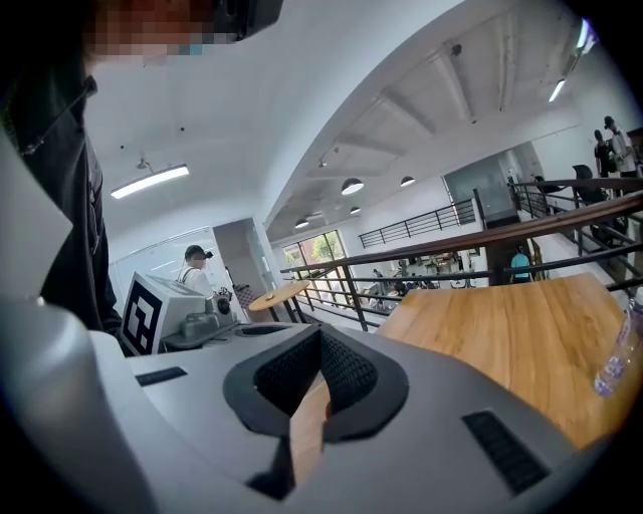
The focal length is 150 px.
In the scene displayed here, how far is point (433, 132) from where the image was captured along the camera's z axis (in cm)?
355.7

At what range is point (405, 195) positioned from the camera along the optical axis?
5.832m

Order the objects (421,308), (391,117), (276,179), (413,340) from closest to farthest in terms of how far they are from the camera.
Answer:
(413,340) → (421,308) → (276,179) → (391,117)

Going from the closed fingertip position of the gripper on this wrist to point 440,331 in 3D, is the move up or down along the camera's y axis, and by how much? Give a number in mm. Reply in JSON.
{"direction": "down", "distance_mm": 239}

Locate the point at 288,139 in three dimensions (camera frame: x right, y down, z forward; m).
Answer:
(-0.390, -1.340, 1.511)

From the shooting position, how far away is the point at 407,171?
5257 millimetres

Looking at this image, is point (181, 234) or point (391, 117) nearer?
point (181, 234)

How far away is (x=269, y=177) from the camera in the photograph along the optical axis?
2.277 m

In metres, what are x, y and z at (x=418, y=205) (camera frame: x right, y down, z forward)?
(3.958, -1.999, 5.518)

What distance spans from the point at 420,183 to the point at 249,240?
6.484 m

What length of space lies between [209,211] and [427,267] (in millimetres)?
8732

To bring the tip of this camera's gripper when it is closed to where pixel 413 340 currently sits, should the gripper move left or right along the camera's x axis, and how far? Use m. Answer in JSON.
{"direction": "right", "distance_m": 0.349}

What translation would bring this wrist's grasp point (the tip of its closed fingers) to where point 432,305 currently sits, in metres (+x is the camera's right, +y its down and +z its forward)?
(0.530, 0.194, 0.505)

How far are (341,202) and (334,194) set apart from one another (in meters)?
0.901

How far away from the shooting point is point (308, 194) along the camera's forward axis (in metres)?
5.793

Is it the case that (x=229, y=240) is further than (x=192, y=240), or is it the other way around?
(x=229, y=240)

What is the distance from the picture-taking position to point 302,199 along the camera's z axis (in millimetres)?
5951

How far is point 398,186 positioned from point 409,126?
2741 mm

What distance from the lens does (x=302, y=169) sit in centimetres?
164.3

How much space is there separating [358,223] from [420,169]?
410.8cm

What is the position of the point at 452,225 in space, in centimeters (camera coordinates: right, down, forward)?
(494.5, -107.9, 470.3)

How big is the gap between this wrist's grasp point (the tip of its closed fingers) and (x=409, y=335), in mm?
600

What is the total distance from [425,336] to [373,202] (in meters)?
7.455

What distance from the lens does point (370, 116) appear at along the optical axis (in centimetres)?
283.7

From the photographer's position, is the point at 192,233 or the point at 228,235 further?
the point at 228,235

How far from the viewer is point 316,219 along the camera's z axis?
6.337m

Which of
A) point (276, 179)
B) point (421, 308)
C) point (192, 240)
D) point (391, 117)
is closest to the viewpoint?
point (421, 308)
